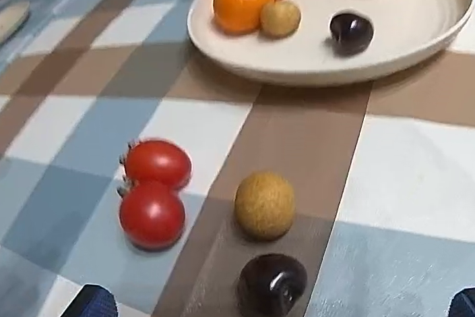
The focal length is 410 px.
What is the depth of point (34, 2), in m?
0.855
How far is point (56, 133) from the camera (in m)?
0.280
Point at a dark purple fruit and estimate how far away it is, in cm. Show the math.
Location: (271, 284)
Opposite edges: (244, 266), (293, 305)
Size in the image = √((293 − 244)² + (305 − 266)²) = 63 px
Real size ≈ 2.4 cm
Depth = focal length × real size ÷ size in the image = 410 × 2.4 ÷ 63 = 15.6 cm
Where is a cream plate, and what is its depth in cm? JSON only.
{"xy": [9, 19], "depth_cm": 78.2}
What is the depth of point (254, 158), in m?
0.220
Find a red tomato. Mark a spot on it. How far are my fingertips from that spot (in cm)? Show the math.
Where the fingertips would meet: at (284, 293), depth ≈ 12.9 cm
Red tomato: at (151, 211), depth ≈ 17.6 cm
Ahead = object depth − fingertip depth = 17.6 − 12.9 = 4.7 cm
Right of the fingertips ≈ -5.8 cm
Down from the fingertips ≈ -2.2 cm
Straight-line distance = √(ahead² + right² + down²) = √(4.7² + (-5.8)² + (-2.2)²) = 7.8 cm
